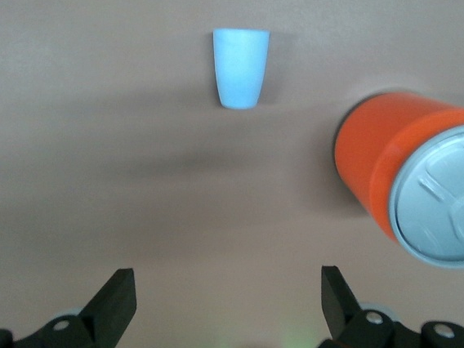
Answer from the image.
How far forward of the tool tip is the light-blue cup, along the tool axis? I need it in centimeters.
Answer: It's 27.5 cm.
